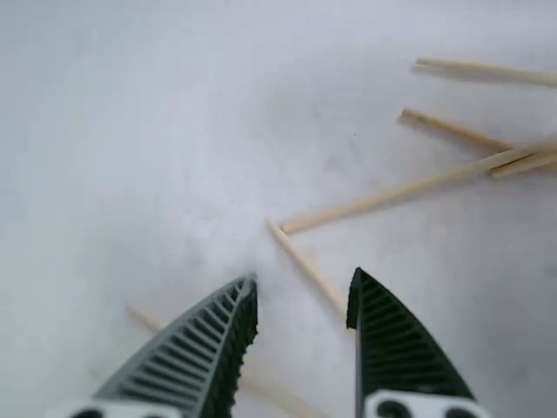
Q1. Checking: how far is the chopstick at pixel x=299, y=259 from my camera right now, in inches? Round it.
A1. About 7 in.

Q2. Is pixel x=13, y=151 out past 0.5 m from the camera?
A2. no

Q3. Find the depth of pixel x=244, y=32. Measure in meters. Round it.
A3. 0.25 m or so.

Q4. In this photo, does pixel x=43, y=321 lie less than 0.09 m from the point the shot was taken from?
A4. no

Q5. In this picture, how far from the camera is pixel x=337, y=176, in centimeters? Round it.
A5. Estimated at 20 cm.

